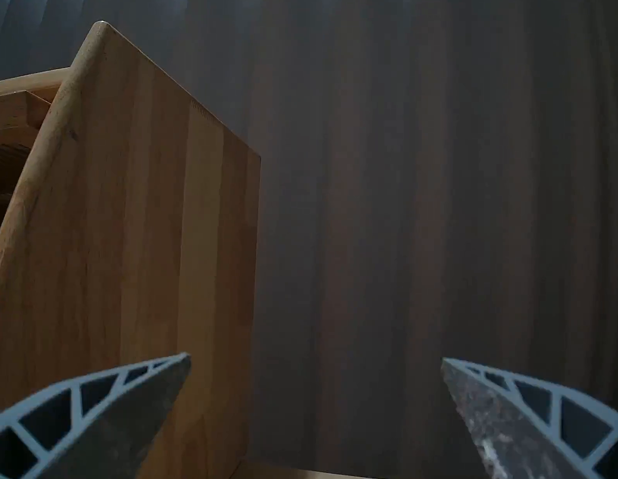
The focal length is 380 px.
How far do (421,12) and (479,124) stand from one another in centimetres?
36.2

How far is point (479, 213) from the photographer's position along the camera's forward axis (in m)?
0.909

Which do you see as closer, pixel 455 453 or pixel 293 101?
pixel 455 453

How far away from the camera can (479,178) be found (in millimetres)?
916

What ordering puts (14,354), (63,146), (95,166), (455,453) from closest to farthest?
(14,354) → (63,146) → (95,166) → (455,453)

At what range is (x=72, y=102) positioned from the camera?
0.597ft

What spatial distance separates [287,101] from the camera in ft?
3.412

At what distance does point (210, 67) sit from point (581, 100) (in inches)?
40.45

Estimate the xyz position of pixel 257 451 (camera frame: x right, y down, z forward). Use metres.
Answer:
(-0.137, 0.553, 0.940)

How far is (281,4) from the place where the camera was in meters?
1.076

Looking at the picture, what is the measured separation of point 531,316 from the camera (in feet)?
2.851

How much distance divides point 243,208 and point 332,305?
575 mm

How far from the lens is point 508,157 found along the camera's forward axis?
90.9 centimetres

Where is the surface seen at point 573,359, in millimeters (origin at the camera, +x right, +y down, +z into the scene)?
(650, 292, 844)

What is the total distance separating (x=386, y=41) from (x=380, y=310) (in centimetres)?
72.3

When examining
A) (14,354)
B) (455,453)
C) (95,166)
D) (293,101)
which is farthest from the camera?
(293,101)

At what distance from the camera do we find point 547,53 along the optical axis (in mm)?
917

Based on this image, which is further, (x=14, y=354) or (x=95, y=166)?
(x=95, y=166)

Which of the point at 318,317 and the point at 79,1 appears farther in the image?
the point at 79,1

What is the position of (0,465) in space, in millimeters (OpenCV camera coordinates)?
(-58, 41, 57)

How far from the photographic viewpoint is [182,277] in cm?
29.7

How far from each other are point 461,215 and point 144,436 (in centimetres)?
93.4
